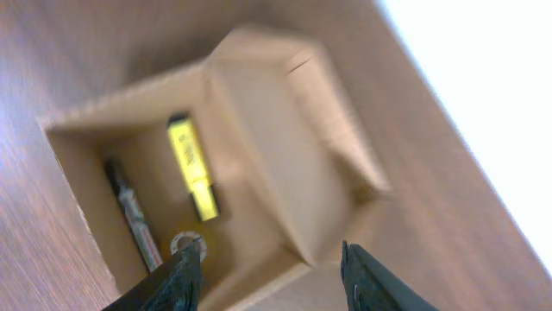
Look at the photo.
If I drew a straight line from the spot at pixel 119,186 to the spot at pixel 433,248, how long would it be (cm)? Format: JSON
Answer:
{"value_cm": 37.8}
If I drew a straight line from the spot at pixel 329,117 to the spot at pixel 493,253, how long would it be (cm)? Format: JSON
Answer:
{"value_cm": 29.6}
If I drew a straight line from the spot at pixel 331,57 to the spot at pixel 483,214, how long would it be (cm)? Format: JSON
Answer:
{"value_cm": 29.6}
Estimate how far from the lens the spot at pixel 433,248 is. Measure in cm. Format: JSON
Answer:
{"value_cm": 35.7}
